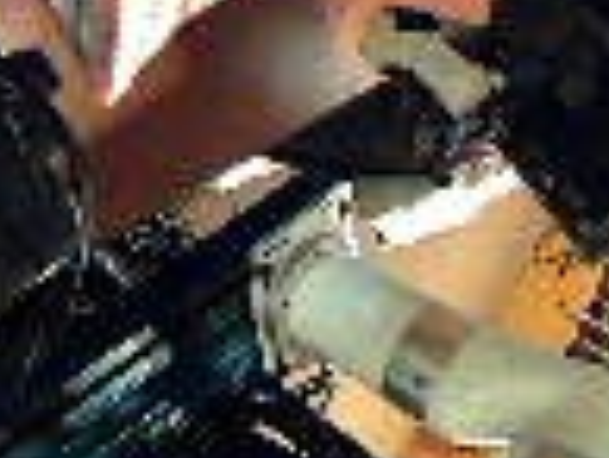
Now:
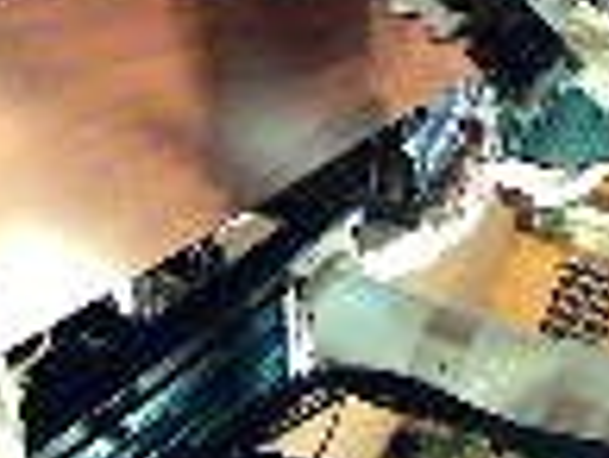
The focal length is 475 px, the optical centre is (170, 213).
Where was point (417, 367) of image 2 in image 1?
[389, 380]
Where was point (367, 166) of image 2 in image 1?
[387, 117]
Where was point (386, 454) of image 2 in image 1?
hidden
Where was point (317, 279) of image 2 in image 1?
[292, 264]
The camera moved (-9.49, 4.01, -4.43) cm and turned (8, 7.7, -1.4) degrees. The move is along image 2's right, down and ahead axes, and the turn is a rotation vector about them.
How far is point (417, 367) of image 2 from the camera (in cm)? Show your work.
Match in image 1: (389, 380)
Lens distortion: too large to triangulate
Estimated depth ≈ 38.0 cm
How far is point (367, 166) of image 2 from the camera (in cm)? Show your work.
Match in image 1: (387, 117)
Lens distortion: too large to triangulate
Estimated depth ≈ 84.4 cm
